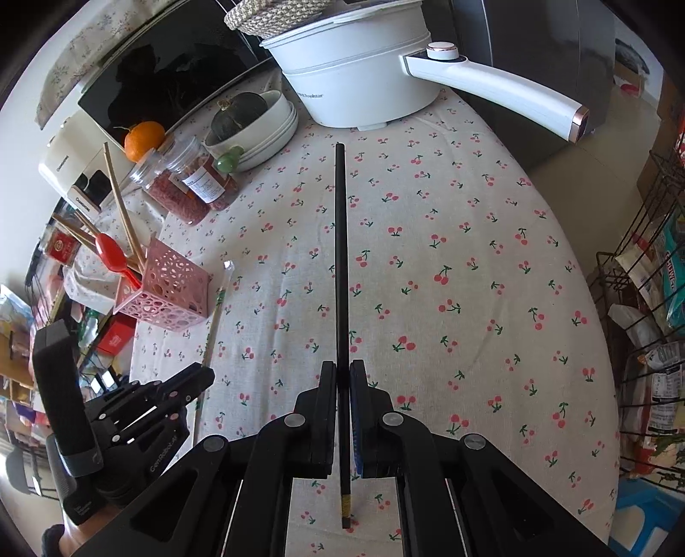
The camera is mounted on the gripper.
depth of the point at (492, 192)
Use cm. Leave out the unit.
21.7

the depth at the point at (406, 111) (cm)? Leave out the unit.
27.7

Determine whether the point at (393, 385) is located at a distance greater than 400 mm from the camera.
no

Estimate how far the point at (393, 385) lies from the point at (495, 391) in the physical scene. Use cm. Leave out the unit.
7.8

